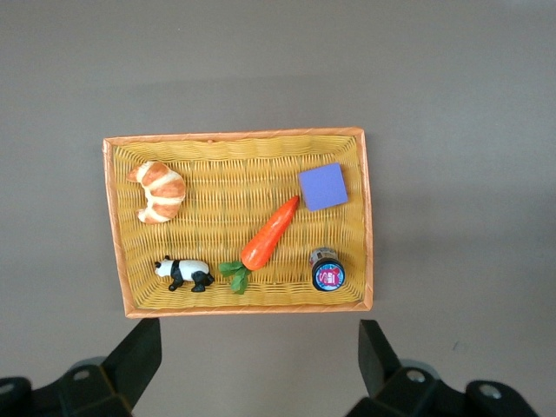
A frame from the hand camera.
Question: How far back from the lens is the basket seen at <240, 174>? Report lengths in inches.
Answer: Roughly 22.3 in.

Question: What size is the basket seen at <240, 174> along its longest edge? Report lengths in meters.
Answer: Roughly 0.396 m.

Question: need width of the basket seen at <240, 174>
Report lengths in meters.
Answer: Roughly 0.277 m.

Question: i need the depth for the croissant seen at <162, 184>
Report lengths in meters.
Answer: Roughly 0.518 m.

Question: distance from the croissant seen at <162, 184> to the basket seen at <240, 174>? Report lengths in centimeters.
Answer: Roughly 12.5 cm.

